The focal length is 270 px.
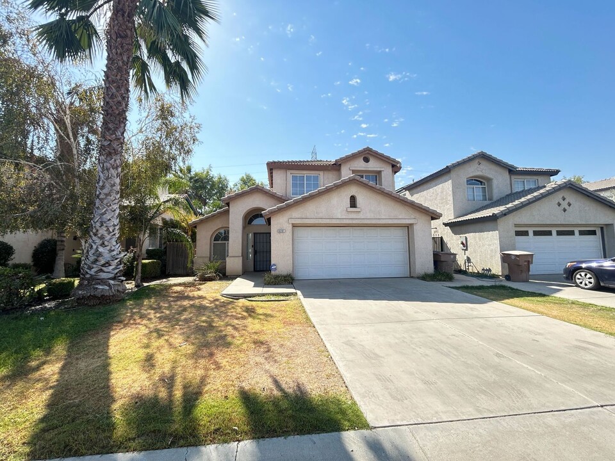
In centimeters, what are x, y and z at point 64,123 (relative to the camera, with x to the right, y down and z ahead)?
(-951, -417, 1047)

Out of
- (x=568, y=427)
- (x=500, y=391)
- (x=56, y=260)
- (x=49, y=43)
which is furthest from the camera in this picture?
(x=56, y=260)

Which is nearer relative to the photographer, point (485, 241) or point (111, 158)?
point (111, 158)

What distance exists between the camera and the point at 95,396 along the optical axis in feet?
11.0

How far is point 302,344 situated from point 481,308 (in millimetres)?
5295

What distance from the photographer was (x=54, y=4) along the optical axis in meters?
8.81

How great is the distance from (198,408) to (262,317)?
11.7ft

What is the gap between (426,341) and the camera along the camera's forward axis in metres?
4.95

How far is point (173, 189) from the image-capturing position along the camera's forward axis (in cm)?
1353

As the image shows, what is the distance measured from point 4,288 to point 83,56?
28.7ft

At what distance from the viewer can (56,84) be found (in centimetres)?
977

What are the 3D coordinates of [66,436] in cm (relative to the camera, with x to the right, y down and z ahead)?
(-237, 204, 264)

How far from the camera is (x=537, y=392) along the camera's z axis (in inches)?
131

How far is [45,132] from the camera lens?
9.81 m

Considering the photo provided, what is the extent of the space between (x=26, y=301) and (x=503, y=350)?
11730 mm

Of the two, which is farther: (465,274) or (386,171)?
(386,171)

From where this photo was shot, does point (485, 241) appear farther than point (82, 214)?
Yes

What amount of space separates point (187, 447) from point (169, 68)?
12523mm

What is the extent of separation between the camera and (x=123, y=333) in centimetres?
570

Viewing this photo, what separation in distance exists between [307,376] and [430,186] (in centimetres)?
1774

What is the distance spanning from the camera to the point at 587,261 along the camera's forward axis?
32.8ft

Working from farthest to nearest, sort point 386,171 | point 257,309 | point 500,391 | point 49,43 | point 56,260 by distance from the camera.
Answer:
1. point 386,171
2. point 56,260
3. point 49,43
4. point 257,309
5. point 500,391

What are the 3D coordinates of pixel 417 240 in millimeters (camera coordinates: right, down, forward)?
(5069, 458, 12344)
